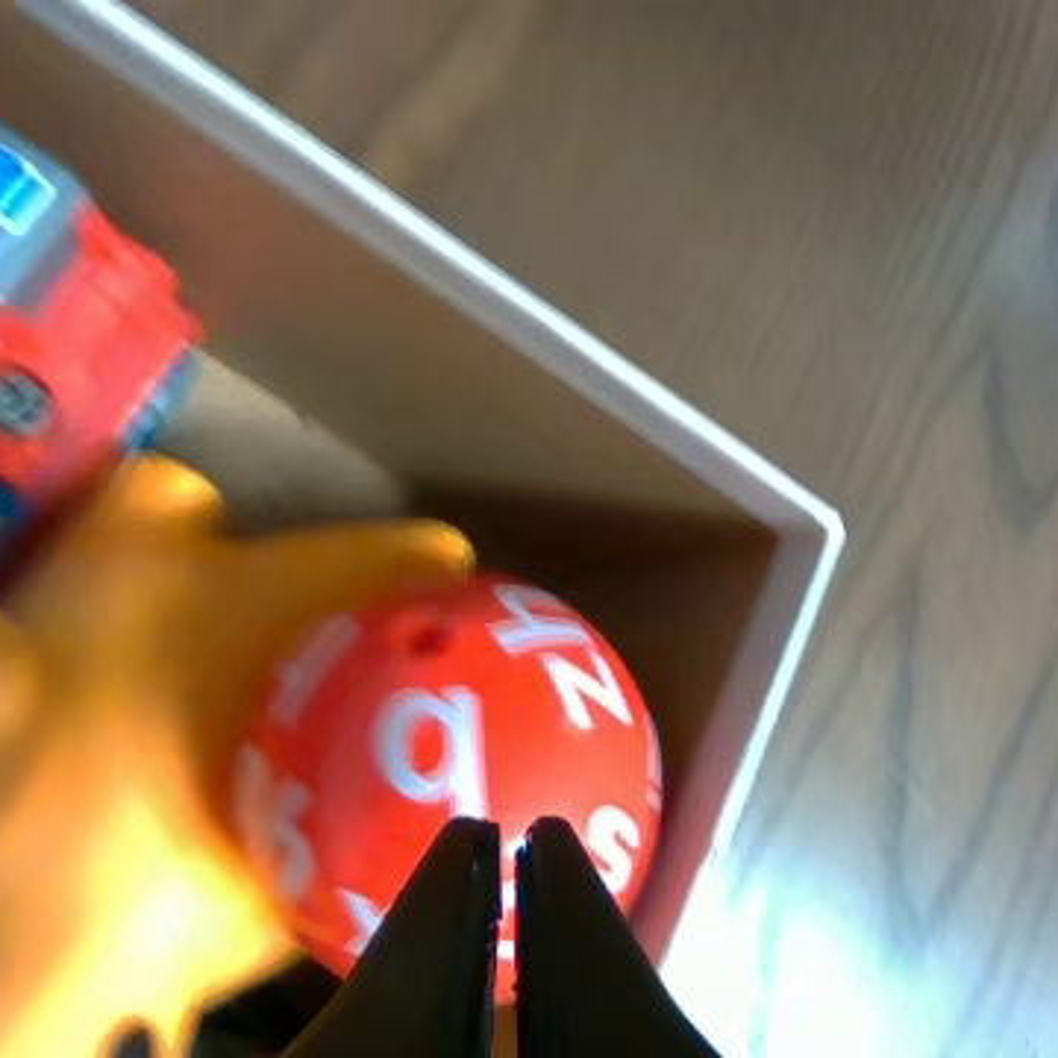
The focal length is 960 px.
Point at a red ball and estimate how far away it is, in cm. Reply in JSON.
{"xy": [456, 700], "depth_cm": 12.6}
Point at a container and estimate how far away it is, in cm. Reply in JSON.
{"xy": [506, 427], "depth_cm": 17.9}
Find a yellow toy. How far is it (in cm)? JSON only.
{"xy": [63, 921], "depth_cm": 13.0}
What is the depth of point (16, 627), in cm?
14.1
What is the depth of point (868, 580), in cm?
28.6
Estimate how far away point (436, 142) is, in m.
0.255
